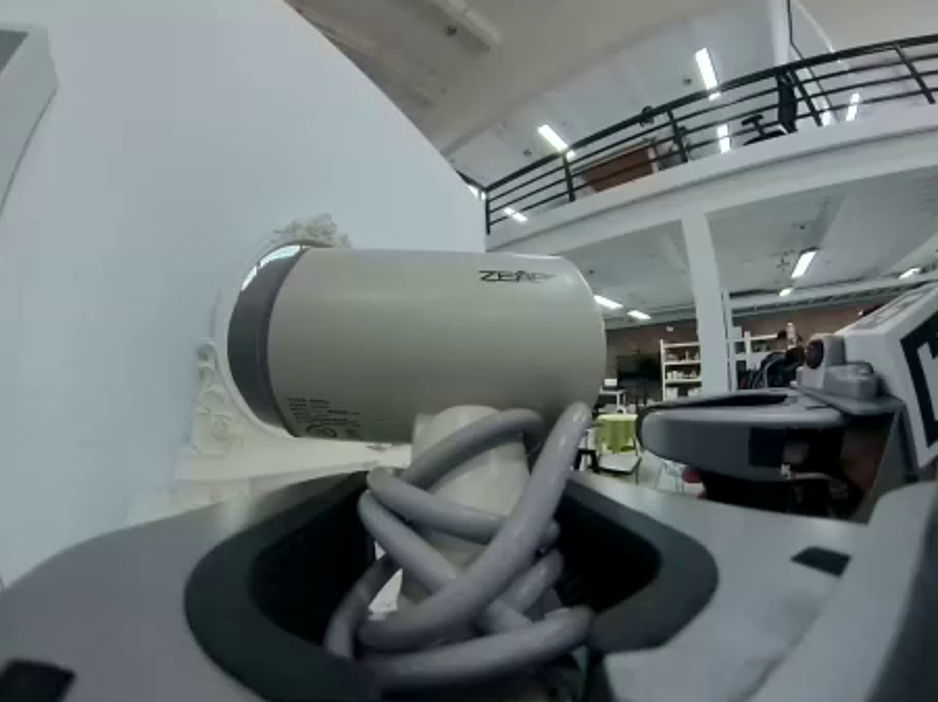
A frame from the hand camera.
A gripper closing on the barrel needs an opening of about 6.1 cm.
The depth of the barrel is 9.7 cm.
